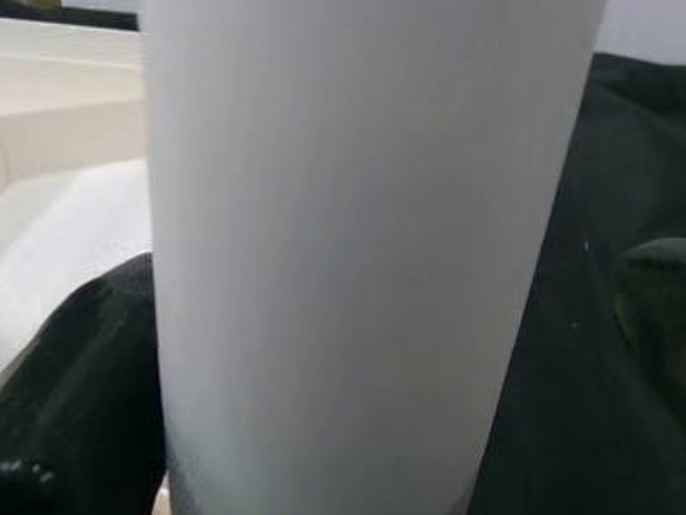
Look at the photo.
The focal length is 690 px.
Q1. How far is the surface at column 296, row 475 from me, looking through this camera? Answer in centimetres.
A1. Roughly 6.4 centimetres from the viewpoint.

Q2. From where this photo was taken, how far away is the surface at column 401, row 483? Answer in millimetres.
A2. Roughly 67 millimetres.

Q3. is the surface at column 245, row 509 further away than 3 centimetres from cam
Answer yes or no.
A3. yes

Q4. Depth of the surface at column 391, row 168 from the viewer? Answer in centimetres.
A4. Around 5.2 centimetres.

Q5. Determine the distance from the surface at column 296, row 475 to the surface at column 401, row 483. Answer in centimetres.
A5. Best guess: 1.0 centimetres.

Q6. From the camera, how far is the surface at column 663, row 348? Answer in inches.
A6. Roughly 3.4 inches.

